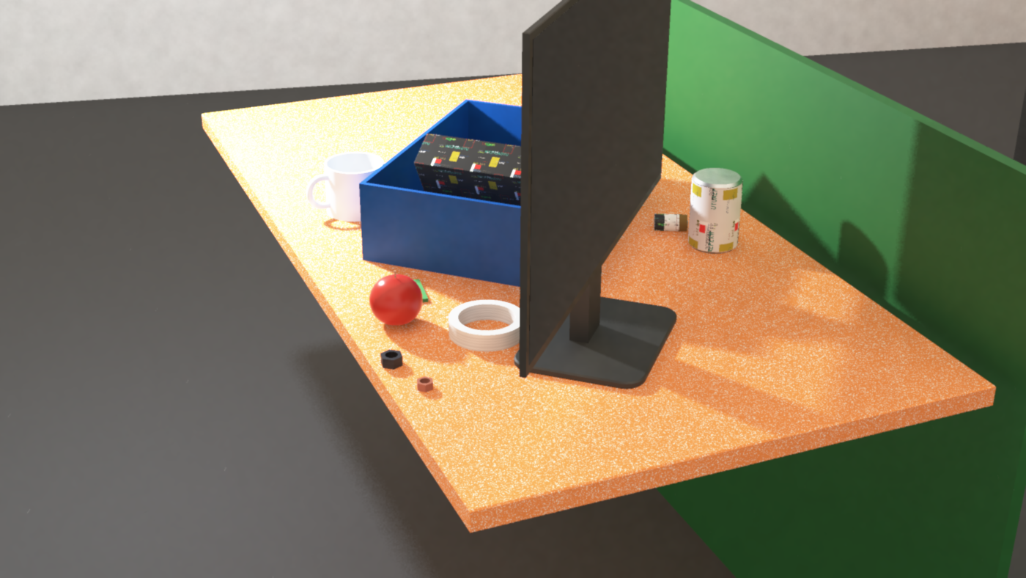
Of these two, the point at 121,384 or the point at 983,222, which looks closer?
the point at 983,222

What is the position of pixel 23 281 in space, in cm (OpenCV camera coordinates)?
(-126.8, -2.0, 368.1)

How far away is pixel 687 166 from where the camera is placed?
250.3 centimetres

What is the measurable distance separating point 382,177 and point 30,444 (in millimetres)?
1318

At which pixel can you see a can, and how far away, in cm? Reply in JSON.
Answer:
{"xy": [714, 210], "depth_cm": 206.7}

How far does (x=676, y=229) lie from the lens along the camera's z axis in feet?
7.10

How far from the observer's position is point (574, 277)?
5.498 feet

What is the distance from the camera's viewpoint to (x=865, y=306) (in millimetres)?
1951

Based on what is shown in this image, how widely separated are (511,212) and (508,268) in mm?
87

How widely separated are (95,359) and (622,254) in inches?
65.98

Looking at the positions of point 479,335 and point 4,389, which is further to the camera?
point 4,389

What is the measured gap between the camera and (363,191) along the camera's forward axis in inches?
79.72

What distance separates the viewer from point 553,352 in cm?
180.7

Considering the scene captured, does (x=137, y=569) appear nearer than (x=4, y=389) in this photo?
Yes

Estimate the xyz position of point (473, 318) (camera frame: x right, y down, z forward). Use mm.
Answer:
(-52, 40, 1902)

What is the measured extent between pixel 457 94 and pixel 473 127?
404mm

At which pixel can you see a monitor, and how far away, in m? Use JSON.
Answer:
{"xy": [589, 185], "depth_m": 1.677}

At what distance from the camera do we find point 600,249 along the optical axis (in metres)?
1.78

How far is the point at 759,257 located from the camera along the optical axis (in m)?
2.09
